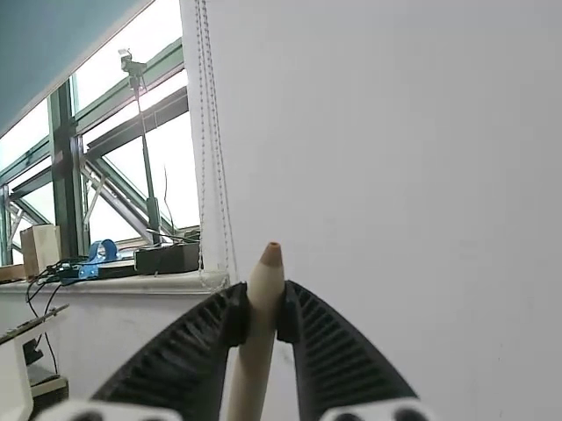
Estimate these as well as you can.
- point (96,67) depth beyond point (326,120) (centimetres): 101
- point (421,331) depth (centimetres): 47
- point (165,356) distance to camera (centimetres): 9
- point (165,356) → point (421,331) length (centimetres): 44
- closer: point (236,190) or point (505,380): point (505,380)
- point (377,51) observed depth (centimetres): 50
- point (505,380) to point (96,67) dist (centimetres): 168
